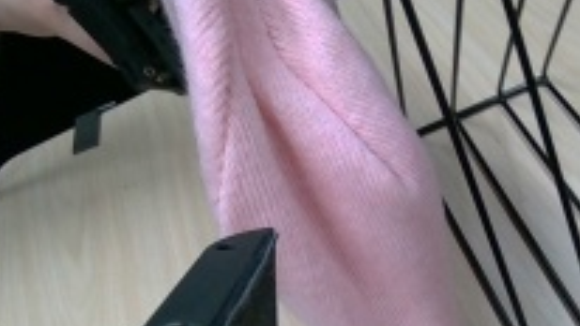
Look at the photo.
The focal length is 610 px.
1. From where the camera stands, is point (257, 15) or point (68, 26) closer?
point (257, 15)
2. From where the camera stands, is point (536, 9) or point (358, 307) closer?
point (358, 307)
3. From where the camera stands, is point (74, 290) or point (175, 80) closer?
point (175, 80)
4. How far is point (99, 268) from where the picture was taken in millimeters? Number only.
408
